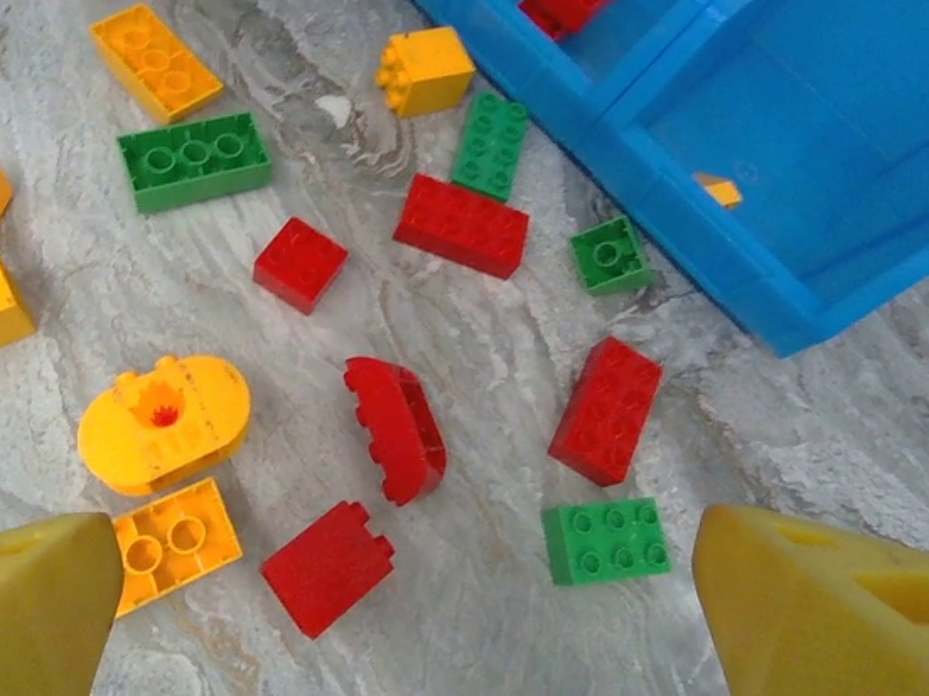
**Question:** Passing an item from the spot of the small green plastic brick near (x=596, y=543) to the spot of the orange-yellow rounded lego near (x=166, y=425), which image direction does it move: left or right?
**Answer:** Left

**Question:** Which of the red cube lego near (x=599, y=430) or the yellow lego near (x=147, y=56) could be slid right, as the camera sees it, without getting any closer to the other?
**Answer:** The red cube lego

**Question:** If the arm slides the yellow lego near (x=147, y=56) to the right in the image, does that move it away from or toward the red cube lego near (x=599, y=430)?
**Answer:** Toward

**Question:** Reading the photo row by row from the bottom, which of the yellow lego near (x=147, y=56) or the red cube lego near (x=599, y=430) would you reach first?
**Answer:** The red cube lego

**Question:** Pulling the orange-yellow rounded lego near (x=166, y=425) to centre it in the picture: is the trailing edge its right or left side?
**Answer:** Left

